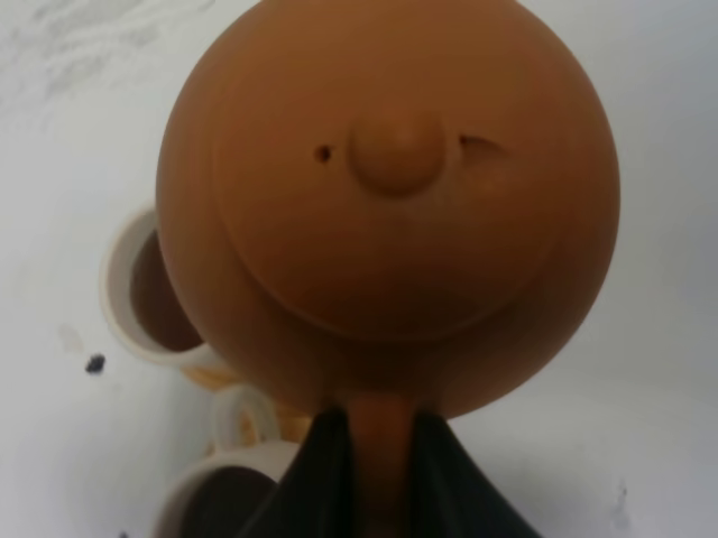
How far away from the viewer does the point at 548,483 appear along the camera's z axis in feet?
0.63

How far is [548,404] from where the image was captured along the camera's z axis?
196 millimetres

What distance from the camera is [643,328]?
7.42 inches

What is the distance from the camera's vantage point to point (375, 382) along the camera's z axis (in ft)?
0.34

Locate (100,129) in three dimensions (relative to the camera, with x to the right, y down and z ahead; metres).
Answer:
(-0.101, -0.052, 0.269)

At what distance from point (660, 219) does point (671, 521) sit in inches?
3.16

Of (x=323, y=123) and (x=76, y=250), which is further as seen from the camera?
(x=76, y=250)

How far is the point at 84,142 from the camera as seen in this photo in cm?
27.1

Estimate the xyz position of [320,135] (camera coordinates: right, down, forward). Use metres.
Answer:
(-0.006, -0.019, 0.099)

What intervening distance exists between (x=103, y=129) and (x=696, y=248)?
0.699 feet

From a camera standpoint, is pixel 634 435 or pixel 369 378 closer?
pixel 369 378

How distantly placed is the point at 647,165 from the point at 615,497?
0.302ft

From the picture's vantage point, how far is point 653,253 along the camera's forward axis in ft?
0.62

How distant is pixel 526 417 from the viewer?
0.20 metres

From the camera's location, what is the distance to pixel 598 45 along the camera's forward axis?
205 mm

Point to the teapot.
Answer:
(387,212)

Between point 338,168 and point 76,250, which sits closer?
point 338,168
